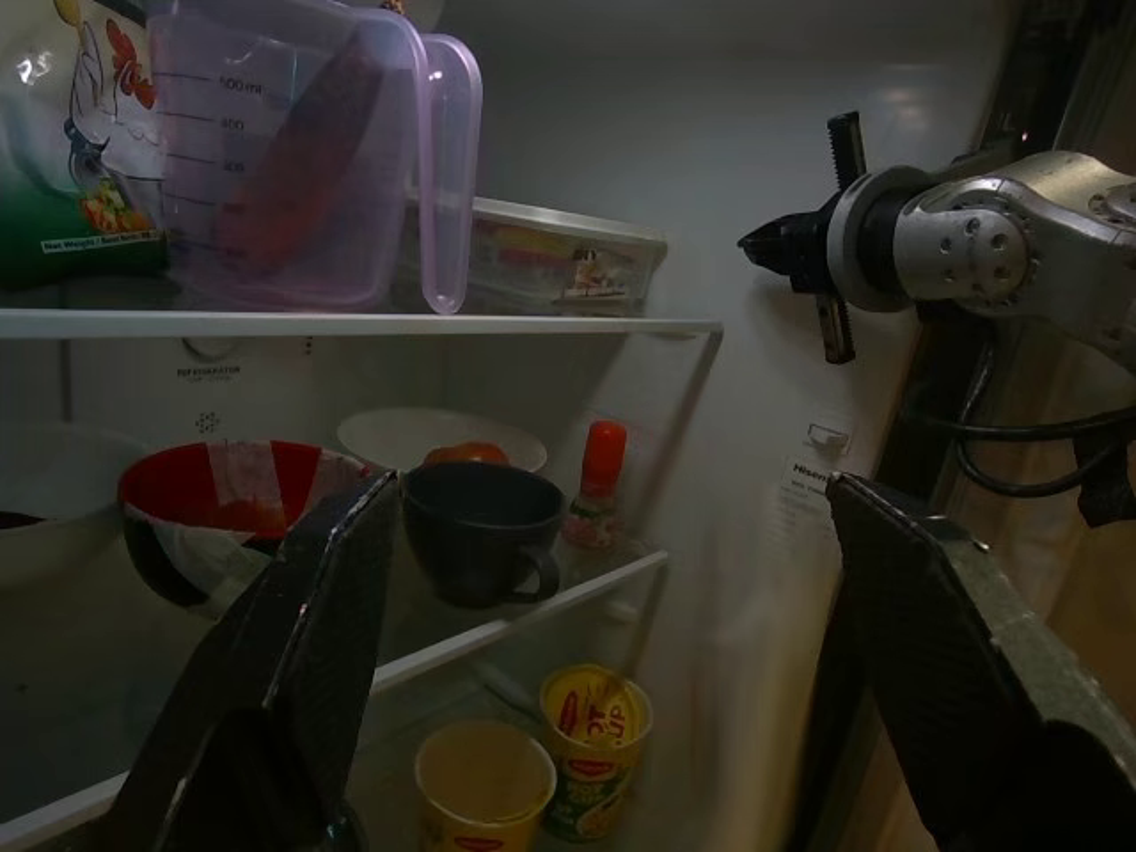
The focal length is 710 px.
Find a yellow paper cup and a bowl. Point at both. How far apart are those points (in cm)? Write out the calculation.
Yellow paper cup: pixel (483, 773), depth ≈ 46.8 cm
Bowl: pixel (396, 439), depth ≈ 55.1 cm
Gap across the image ≈ 23.3 cm
Depth gap = 55.1 - 46.8 = 8.3 cm
Distance = √(gap across the image² + depth gap²) = √(23.3² + 8.3²) = 24.7 cm
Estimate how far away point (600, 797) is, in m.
0.489
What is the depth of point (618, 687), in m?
0.538
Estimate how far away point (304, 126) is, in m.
0.287
